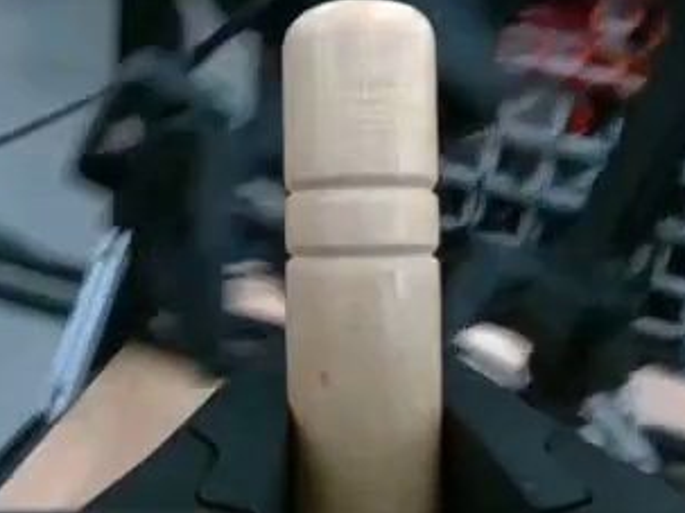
> For the wooden tool handle near (358, 168) and pixel (175, 355), whose distance to the camera is larger?
Pixel (175, 355).
> For pixel (123, 487) and pixel (674, 396), whose distance to the camera is larger?
Pixel (674, 396).
> For pixel (105, 19) and the round wooden handle near (358, 349), whose distance to the camera is larger?
Pixel (105, 19).
> For pixel (55, 190) and pixel (389, 464), whose distance to the camera is larger?
Pixel (55, 190).
> Estimate the camera's range to pixel (426, 141). In metres, please.
0.079 m.
